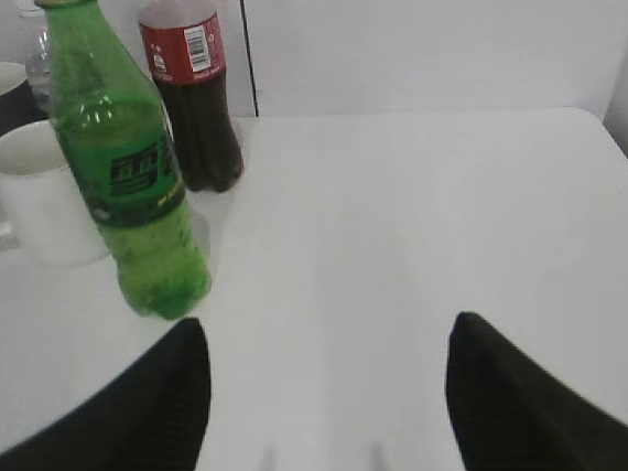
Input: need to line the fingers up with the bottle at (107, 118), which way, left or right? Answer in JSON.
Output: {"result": "left"}
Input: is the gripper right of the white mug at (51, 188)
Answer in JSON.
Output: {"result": true}
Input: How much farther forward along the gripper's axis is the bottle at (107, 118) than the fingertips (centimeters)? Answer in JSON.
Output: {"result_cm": 19.1}
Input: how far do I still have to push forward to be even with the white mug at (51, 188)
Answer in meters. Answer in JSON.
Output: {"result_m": 0.270}
